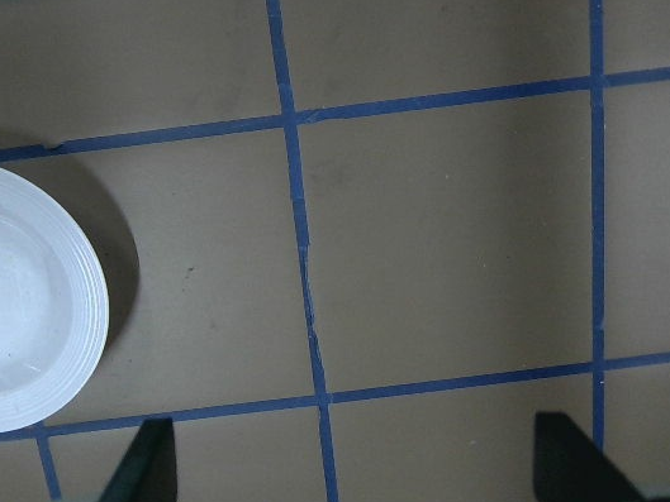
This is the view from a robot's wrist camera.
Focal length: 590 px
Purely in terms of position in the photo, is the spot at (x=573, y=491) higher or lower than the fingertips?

The spot at (x=573, y=491) is lower in the photo.

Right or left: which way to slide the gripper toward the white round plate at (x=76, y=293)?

From what I can see, left.

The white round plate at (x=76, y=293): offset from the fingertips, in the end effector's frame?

It's 19.1 centimeters left, 2.9 centimeters down and 29.1 centimeters forward.

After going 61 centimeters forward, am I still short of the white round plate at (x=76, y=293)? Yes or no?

No

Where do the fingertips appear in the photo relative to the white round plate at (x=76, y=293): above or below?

The fingertips appear below the white round plate at (x=76, y=293) in the photo.

